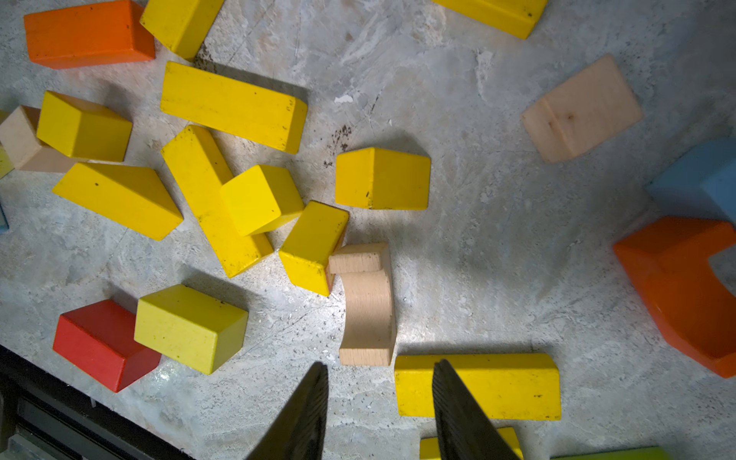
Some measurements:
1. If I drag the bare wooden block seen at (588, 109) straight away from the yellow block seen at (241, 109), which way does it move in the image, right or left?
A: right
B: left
A
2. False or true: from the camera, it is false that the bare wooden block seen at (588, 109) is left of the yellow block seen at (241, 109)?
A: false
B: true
B
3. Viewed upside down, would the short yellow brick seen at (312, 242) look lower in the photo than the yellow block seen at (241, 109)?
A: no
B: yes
A
